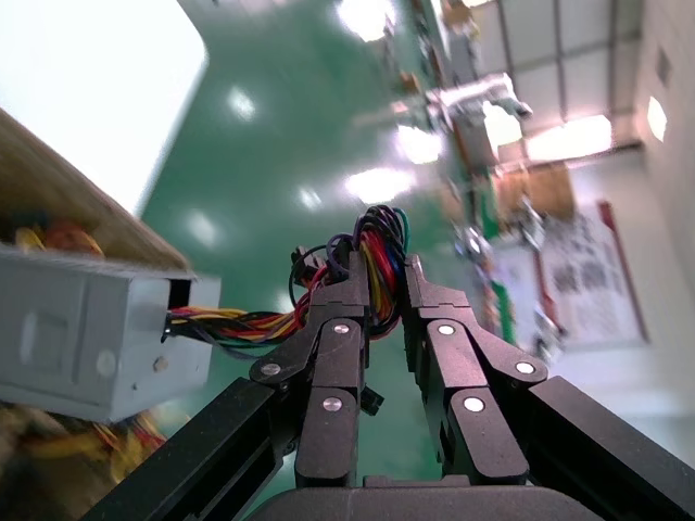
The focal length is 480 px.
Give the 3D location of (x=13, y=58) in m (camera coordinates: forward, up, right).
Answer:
(0.644, 0.274, -0.452)

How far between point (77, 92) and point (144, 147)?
0.137 m

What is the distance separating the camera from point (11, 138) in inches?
13.78

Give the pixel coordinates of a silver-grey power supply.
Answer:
[33,326]

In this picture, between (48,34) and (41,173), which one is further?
(48,34)

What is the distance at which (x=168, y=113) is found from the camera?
0.908 metres

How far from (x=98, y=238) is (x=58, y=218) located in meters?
0.035

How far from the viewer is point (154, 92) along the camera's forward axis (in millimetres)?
881

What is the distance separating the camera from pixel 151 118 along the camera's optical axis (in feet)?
2.840

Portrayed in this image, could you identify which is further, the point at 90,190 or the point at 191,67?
the point at 191,67

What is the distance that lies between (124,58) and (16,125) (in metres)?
0.567

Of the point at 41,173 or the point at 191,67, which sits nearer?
the point at 41,173

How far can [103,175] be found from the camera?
0.747m

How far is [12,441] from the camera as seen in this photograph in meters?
0.339

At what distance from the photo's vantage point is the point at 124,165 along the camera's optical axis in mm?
787

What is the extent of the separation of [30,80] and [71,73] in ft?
0.241

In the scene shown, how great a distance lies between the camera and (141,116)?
844 millimetres

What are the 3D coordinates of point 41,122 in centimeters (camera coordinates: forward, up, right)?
(66.5, 19.4, -42.8)
